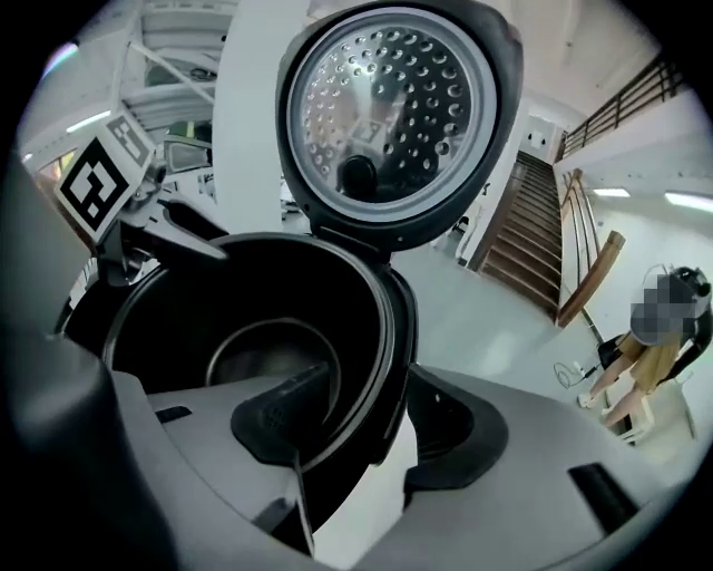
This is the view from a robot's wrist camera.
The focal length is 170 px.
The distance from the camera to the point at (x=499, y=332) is 46 in.
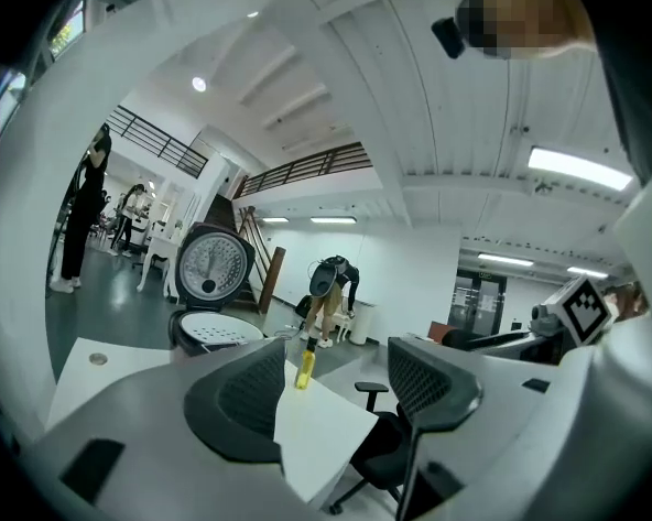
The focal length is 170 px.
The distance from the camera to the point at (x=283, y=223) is 196 in.
